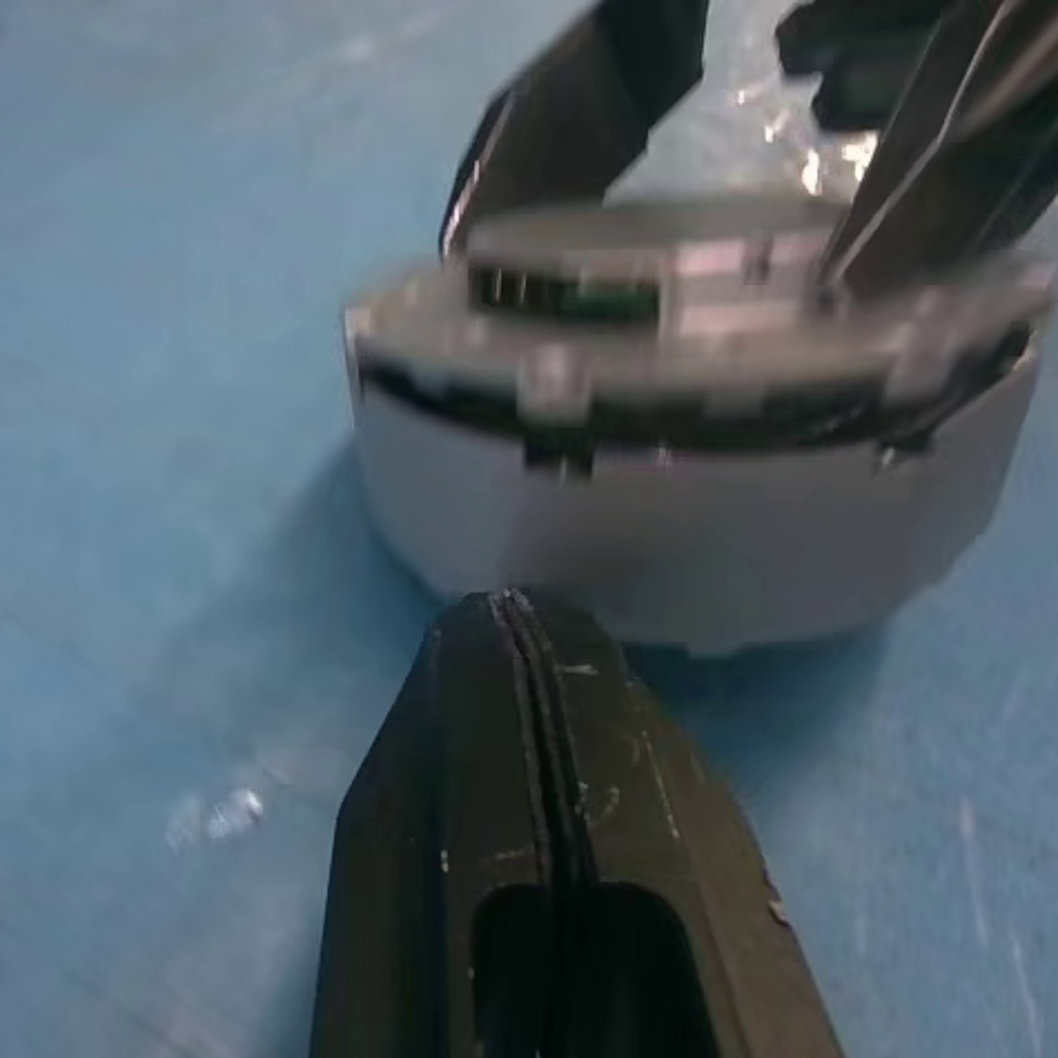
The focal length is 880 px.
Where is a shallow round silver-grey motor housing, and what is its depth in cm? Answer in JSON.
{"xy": [620, 413], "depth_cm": 8.9}
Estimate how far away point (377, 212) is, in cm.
21.7
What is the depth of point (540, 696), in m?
0.072
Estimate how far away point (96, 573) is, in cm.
14.2
